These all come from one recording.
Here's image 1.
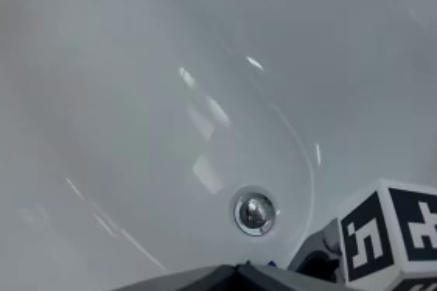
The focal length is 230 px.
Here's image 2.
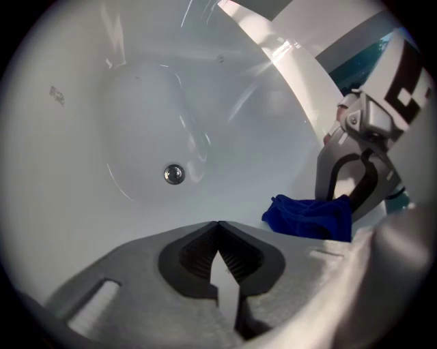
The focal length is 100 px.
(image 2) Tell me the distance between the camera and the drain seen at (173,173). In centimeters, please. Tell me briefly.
Around 33.2 centimetres.

